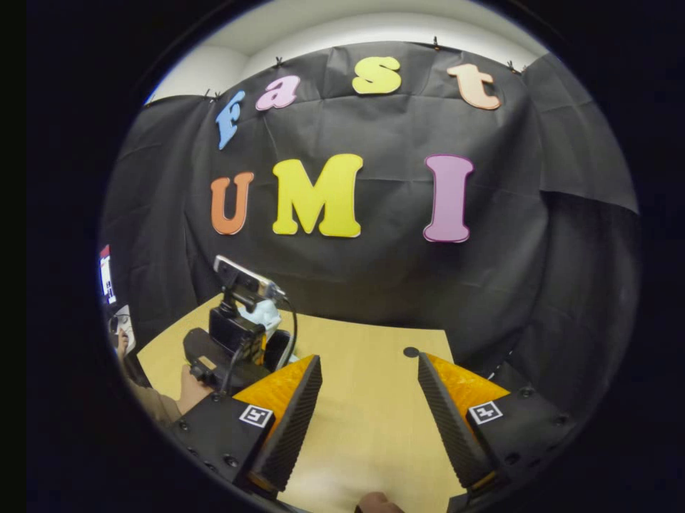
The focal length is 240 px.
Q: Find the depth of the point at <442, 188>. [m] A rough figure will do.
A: Somewhere near 0.69 meters.
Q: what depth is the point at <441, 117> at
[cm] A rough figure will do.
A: The depth is 63 centimeters.
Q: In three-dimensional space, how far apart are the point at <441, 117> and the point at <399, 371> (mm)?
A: Somewhere around 973 millimeters.
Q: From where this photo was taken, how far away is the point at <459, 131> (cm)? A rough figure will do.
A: Looks like 63 centimeters.
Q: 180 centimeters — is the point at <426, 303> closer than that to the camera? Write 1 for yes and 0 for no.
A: 1
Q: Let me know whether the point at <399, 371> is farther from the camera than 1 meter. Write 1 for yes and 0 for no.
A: 0
